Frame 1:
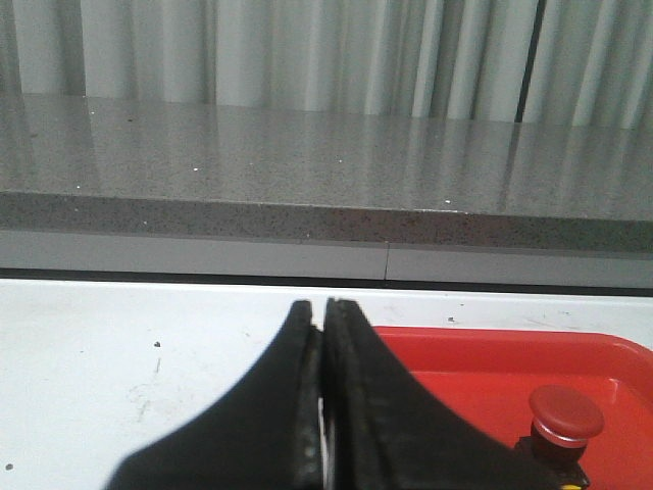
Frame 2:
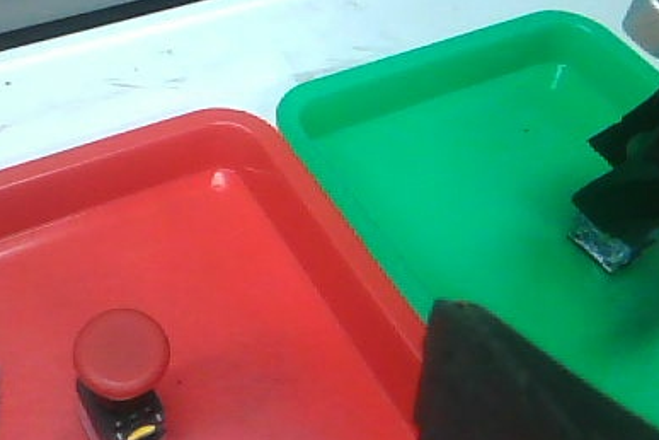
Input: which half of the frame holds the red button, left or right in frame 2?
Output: left
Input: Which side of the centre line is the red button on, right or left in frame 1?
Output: right
